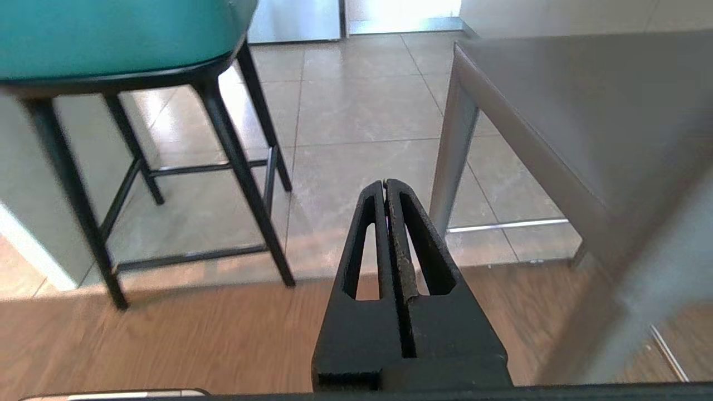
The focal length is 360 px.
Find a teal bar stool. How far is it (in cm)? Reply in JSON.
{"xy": [82, 46], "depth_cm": 45.9}
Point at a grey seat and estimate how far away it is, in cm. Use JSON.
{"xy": [595, 102], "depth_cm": 38.3}
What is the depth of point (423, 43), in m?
2.156
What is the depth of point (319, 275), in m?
0.917
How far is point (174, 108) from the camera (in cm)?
160.0
